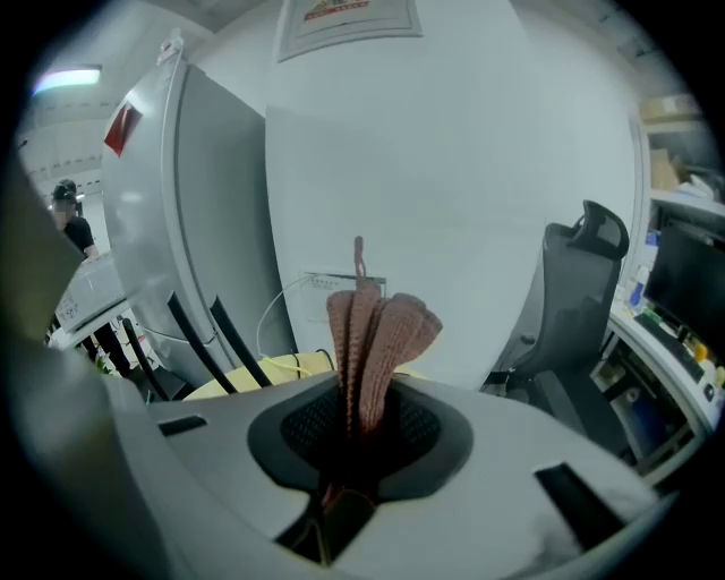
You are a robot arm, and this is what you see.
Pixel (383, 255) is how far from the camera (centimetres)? 50.1 cm
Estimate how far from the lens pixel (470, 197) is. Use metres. 0.384 m
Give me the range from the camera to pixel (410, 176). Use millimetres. 396 mm
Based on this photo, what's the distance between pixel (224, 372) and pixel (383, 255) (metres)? 0.638 m
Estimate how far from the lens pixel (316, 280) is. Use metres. 0.577 m
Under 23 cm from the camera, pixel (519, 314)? no
